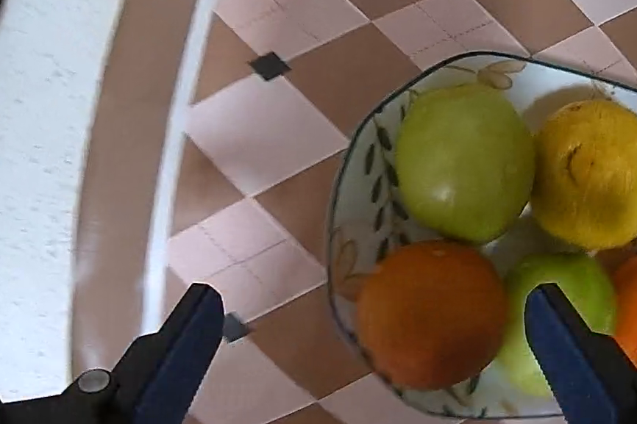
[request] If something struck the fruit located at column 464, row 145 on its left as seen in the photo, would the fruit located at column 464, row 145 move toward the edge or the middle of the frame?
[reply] the edge
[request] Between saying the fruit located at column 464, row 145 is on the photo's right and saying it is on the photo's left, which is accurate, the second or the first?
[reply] the first
